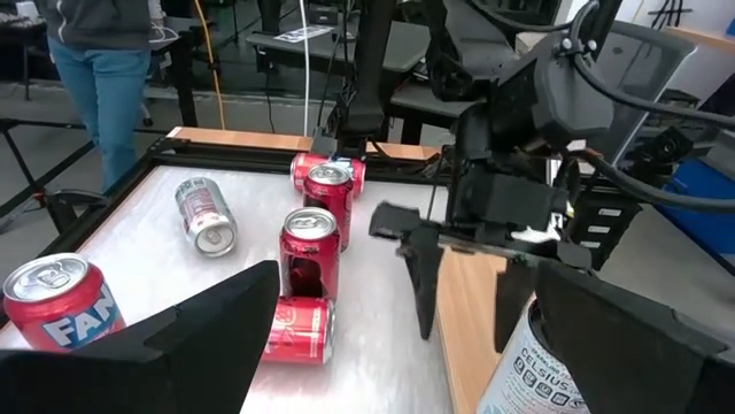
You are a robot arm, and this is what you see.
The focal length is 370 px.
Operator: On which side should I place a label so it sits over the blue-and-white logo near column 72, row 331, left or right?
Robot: left
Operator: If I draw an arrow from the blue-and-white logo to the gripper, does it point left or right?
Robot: right
